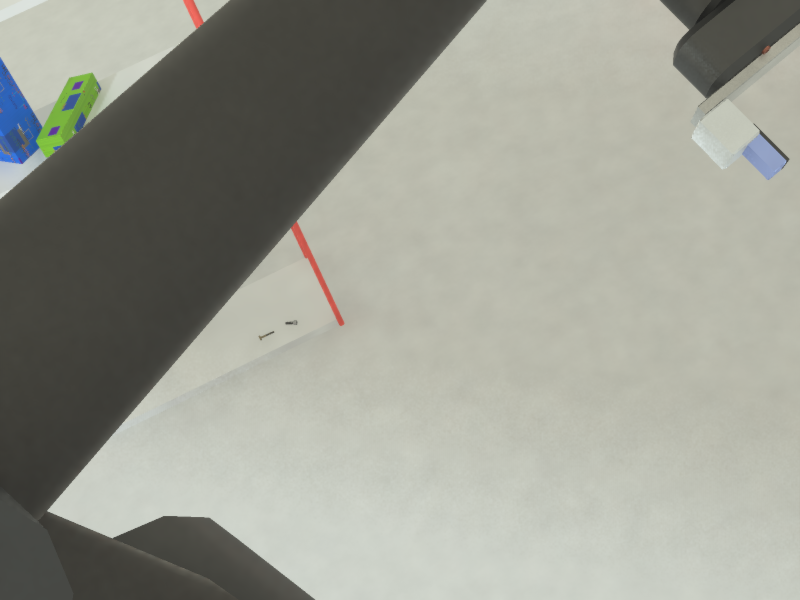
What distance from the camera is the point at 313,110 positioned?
42.8 cm

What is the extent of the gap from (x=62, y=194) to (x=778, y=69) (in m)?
2.361

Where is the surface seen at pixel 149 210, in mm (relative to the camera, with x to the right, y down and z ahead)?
(-75, -27, 371)

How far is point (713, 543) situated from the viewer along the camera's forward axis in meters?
1.754

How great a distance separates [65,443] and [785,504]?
5.194 ft

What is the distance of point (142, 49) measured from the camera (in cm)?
348.5

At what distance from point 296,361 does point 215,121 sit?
1.927m

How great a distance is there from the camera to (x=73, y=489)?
2.244 metres

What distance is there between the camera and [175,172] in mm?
382

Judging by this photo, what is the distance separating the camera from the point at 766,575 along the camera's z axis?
169.2cm

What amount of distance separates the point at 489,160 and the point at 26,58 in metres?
1.753

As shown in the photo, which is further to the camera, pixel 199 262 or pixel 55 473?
pixel 199 262

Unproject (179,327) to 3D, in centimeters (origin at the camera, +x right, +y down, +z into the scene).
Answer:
(-6.8, 0.8, 37.8)

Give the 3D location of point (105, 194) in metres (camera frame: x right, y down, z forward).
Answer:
(-0.088, -0.031, 0.367)

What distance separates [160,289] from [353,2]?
15.0 cm

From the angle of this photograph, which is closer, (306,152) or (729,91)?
(306,152)

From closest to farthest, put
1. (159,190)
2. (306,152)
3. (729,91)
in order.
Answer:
1. (159,190)
2. (306,152)
3. (729,91)

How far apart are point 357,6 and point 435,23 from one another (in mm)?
48

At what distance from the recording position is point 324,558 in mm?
1949

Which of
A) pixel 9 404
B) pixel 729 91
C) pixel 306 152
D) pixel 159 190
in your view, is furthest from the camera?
pixel 729 91

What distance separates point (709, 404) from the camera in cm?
193.8

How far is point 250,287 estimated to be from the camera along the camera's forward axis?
2.497 m
